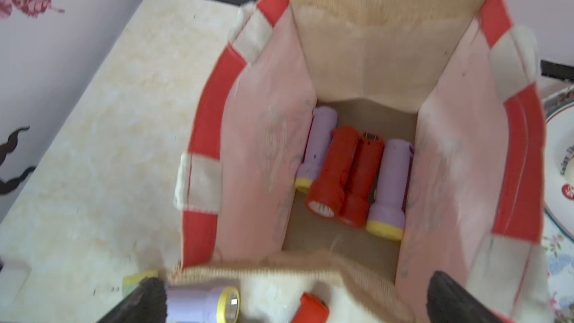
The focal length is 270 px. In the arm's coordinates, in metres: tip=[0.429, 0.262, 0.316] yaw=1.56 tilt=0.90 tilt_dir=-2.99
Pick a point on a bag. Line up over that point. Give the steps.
Bag: pixel (422, 63)
Spot straight below the gripper: (341, 273)
Error right in the picture ~ 0.102 m
Error up in the picture ~ 0.188 m
Picture right, in the arm's axes = (cos(yaw), sin(yaw)) = (cos(1.56), sin(1.56)) = (0.011, 1.000)
Picture up, in the arm's axes = (-sin(yaw), cos(yaw)) = (-1.000, 0.011)
Move = error right * picture right + error up * picture up = 0.102 * (0.011, 1.000) + 0.188 * (-1.000, 0.011) = (-0.187, 0.104) m
Target = tip + move = (0.429, 0.262) + (-0.187, 0.104) = (0.242, 0.366) m
Distance to move = sqrt((-0.187)**2 + 0.104**2) = 0.214 m
Lined up before the move (within 0.02 m)? 0.214 >= 0.02, so no
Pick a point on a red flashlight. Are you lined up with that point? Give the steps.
Red flashlight: pixel (325, 196)
Spot straight below the gripper: (341, 273)
Error right in the picture ~ -0.010 m
Error up in the picture ~ 0.082 m
Picture right, in the arm's axes = (cos(yaw), sin(yaw)) = (cos(1.56), sin(1.56)) = (0.011, 1.000)
Picture up, in the arm's axes = (-sin(yaw), cos(yaw)) = (-1.000, 0.011)
Move = error right * picture right + error up * picture up = -0.010 * (0.011, 1.000) + 0.082 * (-1.000, 0.011) = (-0.082, -0.009) m
Target = tip + move = (0.429, 0.262) + (-0.082, -0.009) = (0.347, 0.253) m
Distance to move = sqrt((-0.082)**2 + (-0.009)**2) = 0.082 m
Lined up (within 0.02 m)? 0.082 >= 0.02, so no
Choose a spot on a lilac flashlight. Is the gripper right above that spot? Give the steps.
Lilac flashlight: pixel (384, 216)
Spot straight below the gripper: (341, 273)
Error right in the picture ~ 0.060 m
Error up in the picture ~ 0.063 m
Picture right, in the arm's axes = (cos(yaw), sin(yaw)) = (cos(1.56), sin(1.56)) = (0.011, 1.000)
Picture up, in the arm's axes = (-sin(yaw), cos(yaw)) = (-1.000, 0.011)
Move = error right * picture right + error up * picture up = 0.060 * (0.011, 1.000) + 0.063 * (-1.000, 0.011) = (-0.062, 0.061) m
Target = tip + move = (0.429, 0.262) + (-0.062, 0.061) = (0.367, 0.323) m
Distance to move = sqrt((-0.062)**2 + 0.061**2) = 0.087 m
Lined up (within 0.02 m)? 0.087 >= 0.02, so no
